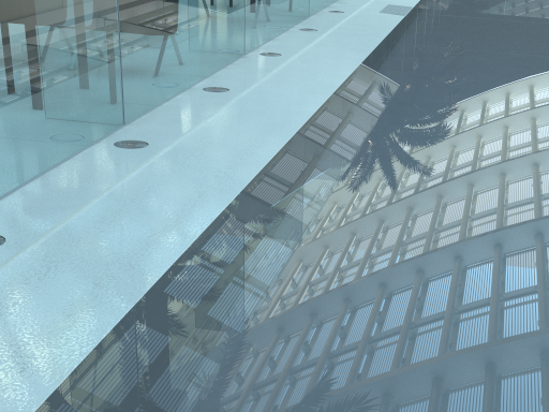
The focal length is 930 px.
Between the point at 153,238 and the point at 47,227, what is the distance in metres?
0.46

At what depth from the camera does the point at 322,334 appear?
3.36 metres

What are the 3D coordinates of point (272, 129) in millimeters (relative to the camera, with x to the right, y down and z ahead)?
(-4, -487, 6254)

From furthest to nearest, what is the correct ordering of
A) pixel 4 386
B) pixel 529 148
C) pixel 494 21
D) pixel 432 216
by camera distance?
1. pixel 494 21
2. pixel 529 148
3. pixel 432 216
4. pixel 4 386

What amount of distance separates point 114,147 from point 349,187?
1398 millimetres

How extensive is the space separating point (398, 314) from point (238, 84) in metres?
4.18

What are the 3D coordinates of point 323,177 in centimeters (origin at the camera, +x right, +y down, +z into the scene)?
(27, -15, 527)

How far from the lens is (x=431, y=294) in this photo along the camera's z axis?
3.73 meters

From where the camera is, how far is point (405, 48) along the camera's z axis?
974cm

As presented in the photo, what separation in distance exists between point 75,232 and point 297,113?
2.81 meters

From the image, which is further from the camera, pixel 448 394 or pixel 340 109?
pixel 340 109

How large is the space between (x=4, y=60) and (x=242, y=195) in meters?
1.27

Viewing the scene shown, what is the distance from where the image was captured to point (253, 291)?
3724mm

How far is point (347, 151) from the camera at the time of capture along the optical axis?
5.81m

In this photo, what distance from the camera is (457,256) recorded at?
163 inches

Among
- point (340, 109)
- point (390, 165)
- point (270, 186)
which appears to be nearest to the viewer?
point (270, 186)

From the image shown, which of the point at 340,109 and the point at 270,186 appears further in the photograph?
the point at 340,109

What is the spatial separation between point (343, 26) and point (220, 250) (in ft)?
23.5

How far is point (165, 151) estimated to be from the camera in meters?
5.56

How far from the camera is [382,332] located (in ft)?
11.1

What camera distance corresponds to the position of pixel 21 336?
3.27 m

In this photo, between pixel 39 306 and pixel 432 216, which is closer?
pixel 39 306

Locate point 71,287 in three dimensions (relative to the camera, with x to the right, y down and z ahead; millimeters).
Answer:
(-782, 318, 3688)
